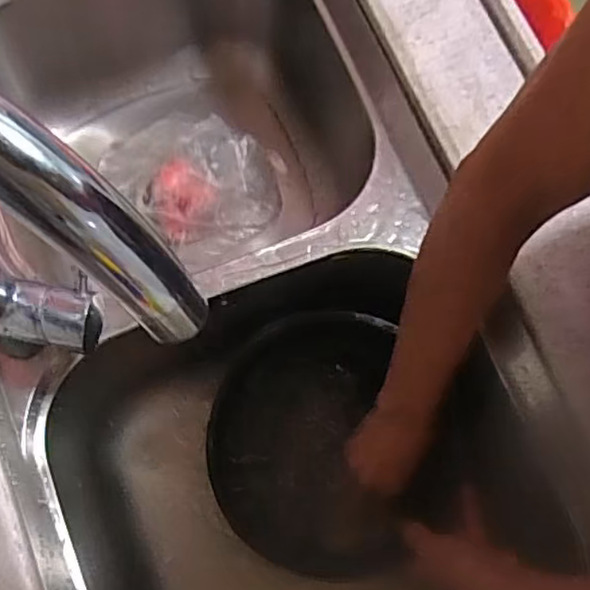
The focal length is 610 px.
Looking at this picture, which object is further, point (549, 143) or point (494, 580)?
point (494, 580)

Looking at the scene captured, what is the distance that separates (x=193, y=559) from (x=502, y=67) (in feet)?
1.720

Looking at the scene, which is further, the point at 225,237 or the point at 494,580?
the point at 225,237

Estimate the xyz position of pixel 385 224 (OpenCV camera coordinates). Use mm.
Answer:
(72, -53, 543)

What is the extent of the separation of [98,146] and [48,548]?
1.523 ft

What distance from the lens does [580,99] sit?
0.321 metres

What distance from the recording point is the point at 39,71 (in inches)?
26.40

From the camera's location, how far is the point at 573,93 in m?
0.322

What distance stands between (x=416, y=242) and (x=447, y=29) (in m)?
0.180

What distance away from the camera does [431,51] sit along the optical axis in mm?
563

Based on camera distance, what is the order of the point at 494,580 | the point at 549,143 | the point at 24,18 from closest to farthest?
the point at 549,143, the point at 494,580, the point at 24,18

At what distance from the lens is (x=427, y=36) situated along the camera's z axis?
0.570m

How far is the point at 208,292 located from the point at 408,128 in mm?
239

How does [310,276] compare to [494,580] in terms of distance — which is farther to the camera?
[310,276]

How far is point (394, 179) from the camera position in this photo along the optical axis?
55.7 cm

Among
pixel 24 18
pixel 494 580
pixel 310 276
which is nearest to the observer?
pixel 494 580

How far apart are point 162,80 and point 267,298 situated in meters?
0.346

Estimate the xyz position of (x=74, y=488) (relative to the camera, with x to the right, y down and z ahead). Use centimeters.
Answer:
(-19.8, 17.3, 50.7)

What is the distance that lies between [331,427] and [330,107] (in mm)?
342

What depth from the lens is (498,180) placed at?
36.0 cm

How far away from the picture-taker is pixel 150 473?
0.606m

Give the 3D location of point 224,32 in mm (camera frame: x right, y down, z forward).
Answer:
(-85, -279, 737)

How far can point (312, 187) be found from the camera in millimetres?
744
